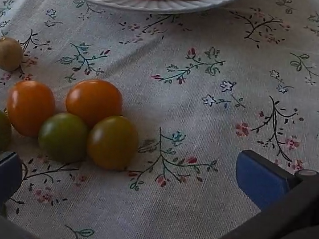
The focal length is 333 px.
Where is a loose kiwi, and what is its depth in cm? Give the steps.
Pixel: (7, 54)
Endpoints: (1, 69), (12, 37)
Size in pixels = √((12 − 1)² + (69 − 37)²) = 34 px
Real size ≈ 2.5 cm
Depth = focal length × real size ÷ size in pixels = 333 × 2.5 ÷ 34 = 24.5 cm
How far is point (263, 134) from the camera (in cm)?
19.8
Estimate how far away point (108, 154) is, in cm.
18.0
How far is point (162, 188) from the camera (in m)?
0.174
